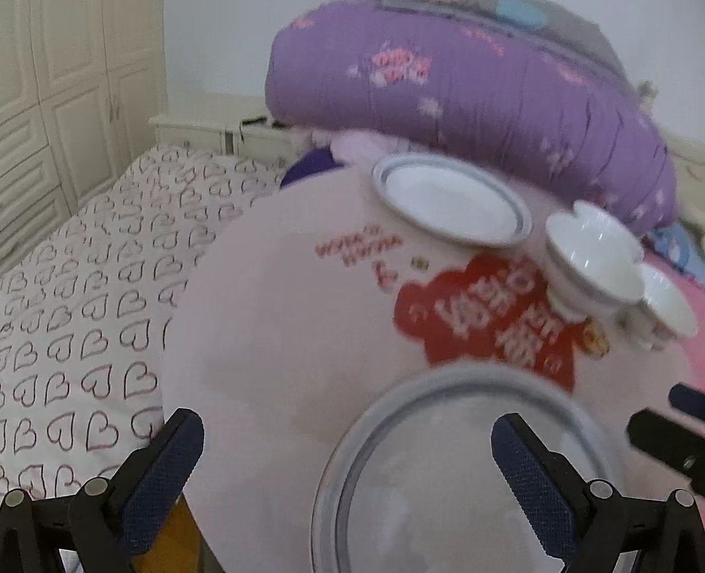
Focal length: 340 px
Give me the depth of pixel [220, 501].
161 mm.
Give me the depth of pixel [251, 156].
1240 mm.
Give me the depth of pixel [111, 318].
722 mm.
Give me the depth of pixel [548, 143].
561 mm.
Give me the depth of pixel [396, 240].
350 mm.
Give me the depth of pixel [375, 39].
594 mm.
